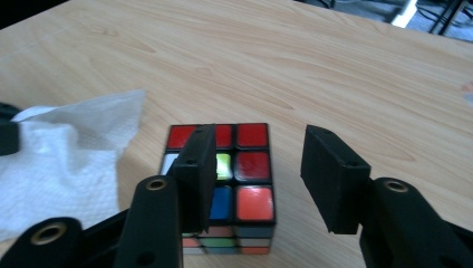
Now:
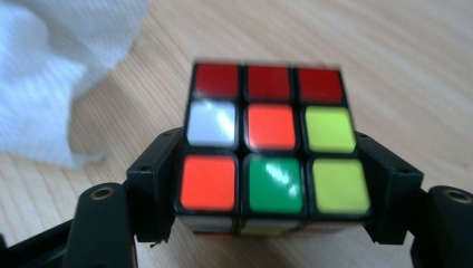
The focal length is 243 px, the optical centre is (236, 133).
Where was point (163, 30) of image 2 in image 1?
[162, 108]
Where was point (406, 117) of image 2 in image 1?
[363, 134]
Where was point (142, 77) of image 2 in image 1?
[154, 149]
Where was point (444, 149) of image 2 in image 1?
[396, 151]
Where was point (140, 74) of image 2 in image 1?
[151, 146]
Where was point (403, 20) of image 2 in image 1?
[341, 62]
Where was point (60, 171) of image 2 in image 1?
hidden
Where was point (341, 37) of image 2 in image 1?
[299, 84]
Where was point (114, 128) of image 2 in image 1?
hidden
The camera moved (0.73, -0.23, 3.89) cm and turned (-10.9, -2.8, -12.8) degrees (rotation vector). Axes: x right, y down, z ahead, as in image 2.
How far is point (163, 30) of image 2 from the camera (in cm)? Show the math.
Match in image 1: (162, 108)
Lens distortion: small
With the camera's turn undone = (162, 108) rotated by (10.9, 2.8, 12.8) degrees = (185, 46)
Shift in x = 185 - 163 = 22 px
Pixels from centre = 185 - 236 = -51 px
Depth = (focal length * move right - pixels from centre * move ahead) / shift = (243 * 0.73 - (-51) * 3.89) / 22 = (177.39 - (-198.39)) / 22 = 375.78 / 22 = 17.1 cm
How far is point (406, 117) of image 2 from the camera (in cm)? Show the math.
Match in image 1: (363, 134)
Lens distortion: small
With the camera's turn undone = (363, 134) rotated by (10.9, 2.8, 12.8) degrees = (381, 118)
Shift in x = 381 - 406 = -25 px
Pixels from centre = 381 - 236 = 145 px
Depth = (focal length * move right - pixels from centre * move ahead) / shift = (243 * 0.73 - 145 * 3.89) / (-25) = (177.39 - 564.05) / (-25) = -386.66 / (-25) = 15.5 cm
